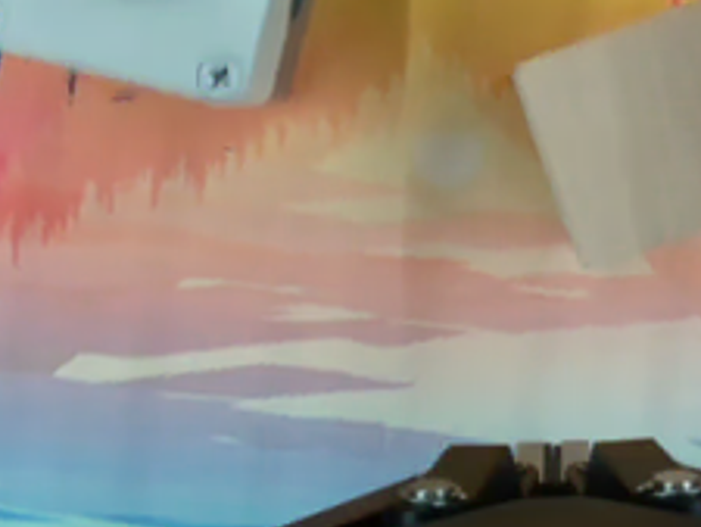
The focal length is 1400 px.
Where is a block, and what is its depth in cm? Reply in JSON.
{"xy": [637, 101], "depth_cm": 38.7}
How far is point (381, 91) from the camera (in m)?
0.44
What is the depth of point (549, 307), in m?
0.44
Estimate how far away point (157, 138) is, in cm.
43.5
